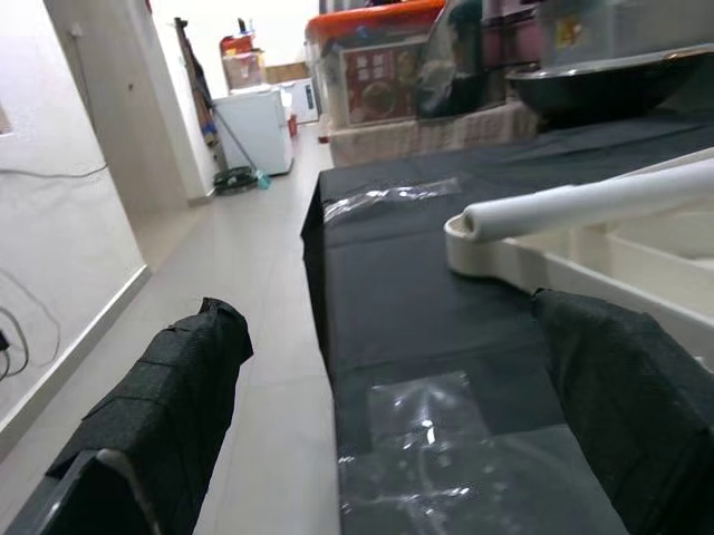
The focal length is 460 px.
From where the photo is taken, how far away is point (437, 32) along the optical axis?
1039 millimetres

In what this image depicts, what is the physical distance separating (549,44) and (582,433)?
3.350ft

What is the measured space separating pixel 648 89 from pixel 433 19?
0.480 meters

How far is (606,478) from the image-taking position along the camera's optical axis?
0.254ft

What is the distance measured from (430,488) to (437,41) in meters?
1.063

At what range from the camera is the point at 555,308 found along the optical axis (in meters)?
0.094

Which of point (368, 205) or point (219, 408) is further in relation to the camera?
point (368, 205)

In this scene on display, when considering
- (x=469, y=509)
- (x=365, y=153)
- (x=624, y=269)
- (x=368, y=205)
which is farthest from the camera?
(x=365, y=153)

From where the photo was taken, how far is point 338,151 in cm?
112.0

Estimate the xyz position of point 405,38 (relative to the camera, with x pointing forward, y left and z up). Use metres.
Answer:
(1.050, -0.102, 0.524)

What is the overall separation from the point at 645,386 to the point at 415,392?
7.01 inches

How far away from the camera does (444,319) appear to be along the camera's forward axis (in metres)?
0.298

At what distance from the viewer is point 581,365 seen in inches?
3.30

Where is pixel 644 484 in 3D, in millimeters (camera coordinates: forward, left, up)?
(68, -42, -32)

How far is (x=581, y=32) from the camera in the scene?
0.825 meters

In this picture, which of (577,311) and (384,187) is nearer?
(577,311)

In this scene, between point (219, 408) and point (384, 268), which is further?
point (384, 268)

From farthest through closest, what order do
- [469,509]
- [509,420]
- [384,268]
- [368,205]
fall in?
[368,205], [384,268], [509,420], [469,509]

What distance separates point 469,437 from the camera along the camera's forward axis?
0.672 ft

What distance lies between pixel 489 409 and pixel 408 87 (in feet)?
3.296

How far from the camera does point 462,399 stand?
229mm

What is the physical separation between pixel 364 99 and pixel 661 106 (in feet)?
2.041

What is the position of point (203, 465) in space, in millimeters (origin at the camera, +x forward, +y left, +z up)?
(81, 28, -35)
